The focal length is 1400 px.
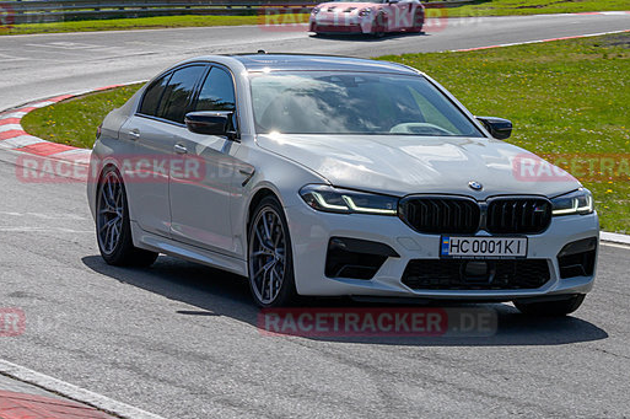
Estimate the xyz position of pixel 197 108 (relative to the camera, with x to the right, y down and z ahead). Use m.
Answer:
(-0.86, -0.73, 10.19)

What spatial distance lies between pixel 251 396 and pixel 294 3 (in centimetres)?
4196

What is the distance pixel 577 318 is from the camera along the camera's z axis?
9.14 meters

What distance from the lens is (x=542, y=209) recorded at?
28.2ft

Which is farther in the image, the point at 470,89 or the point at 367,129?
the point at 470,89

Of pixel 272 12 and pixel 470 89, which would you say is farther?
pixel 272 12

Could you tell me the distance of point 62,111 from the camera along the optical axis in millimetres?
24339

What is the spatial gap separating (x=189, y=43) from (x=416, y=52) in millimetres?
5825

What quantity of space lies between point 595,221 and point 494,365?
1.81 m

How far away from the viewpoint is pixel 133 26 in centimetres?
4090

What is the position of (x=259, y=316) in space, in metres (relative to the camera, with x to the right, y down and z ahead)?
(-0.34, 0.66, 8.69)

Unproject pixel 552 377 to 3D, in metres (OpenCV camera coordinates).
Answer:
(1.23, 0.87, 7.20)

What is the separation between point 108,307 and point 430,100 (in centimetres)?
282

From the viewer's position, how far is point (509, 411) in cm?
642

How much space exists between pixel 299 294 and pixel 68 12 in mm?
34628

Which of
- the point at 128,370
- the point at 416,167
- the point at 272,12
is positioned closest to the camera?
the point at 128,370

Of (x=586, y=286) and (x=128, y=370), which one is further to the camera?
(x=586, y=286)

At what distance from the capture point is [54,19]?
135ft

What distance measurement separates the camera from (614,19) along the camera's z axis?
145 ft

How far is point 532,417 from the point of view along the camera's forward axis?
632cm

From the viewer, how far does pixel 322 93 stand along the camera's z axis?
9.73m

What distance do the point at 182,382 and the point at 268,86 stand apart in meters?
3.37

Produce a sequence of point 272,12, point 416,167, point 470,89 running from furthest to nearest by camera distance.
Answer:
point 272,12 → point 470,89 → point 416,167
